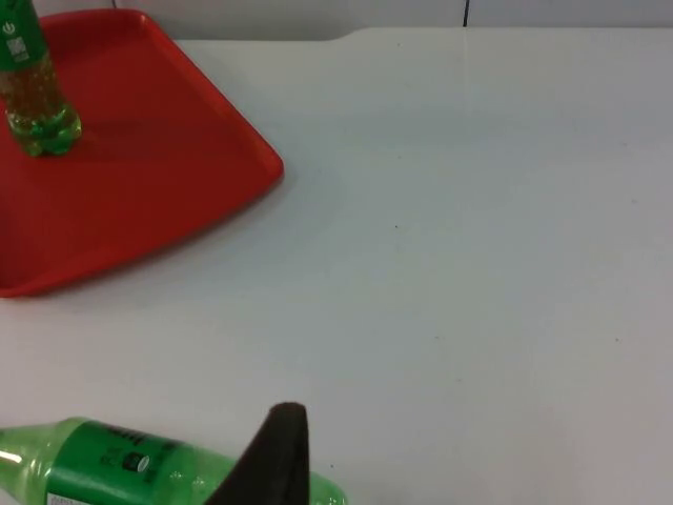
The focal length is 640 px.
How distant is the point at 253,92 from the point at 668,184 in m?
0.397

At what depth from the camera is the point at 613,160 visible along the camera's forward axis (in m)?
0.569

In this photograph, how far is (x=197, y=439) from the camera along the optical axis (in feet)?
1.359

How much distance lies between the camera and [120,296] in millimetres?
493

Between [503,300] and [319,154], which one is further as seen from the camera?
[319,154]

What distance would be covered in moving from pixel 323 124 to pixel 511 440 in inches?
13.76

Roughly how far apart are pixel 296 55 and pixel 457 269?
13.35 inches

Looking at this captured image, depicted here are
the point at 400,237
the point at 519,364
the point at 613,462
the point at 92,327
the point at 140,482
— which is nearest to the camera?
the point at 140,482

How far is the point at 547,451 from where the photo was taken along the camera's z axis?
399 millimetres

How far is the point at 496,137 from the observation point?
1.955 feet

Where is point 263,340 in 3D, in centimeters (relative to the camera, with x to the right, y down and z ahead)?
(-5.2, 5.0, 46.1)

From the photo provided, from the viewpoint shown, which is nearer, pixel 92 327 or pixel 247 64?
pixel 92 327

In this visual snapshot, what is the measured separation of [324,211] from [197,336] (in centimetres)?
15.4

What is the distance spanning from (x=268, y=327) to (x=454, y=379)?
13.8cm

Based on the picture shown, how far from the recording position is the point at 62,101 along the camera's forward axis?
1.910ft

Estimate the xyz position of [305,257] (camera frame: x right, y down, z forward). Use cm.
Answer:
(-2.4, -1.1, 51.1)

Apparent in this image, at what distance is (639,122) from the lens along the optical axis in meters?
0.602

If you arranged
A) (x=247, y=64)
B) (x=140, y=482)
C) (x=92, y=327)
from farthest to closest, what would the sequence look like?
1. (x=247, y=64)
2. (x=92, y=327)
3. (x=140, y=482)

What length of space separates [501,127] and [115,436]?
0.432 meters

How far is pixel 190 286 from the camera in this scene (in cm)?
49.6

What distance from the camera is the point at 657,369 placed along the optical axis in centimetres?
43.3

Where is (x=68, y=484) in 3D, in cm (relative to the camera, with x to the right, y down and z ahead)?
(-14.4, 11.6, 35.0)

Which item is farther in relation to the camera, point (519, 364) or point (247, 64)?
point (247, 64)
